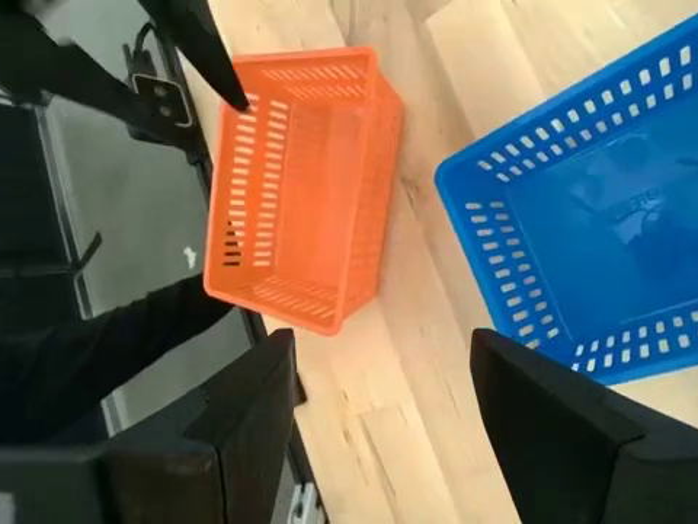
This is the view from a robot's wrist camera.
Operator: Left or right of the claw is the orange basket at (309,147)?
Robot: left
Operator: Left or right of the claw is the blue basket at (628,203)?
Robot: right
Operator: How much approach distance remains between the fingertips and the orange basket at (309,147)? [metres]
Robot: 0.246 metres
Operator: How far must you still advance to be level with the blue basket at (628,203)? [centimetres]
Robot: 12.6 centimetres
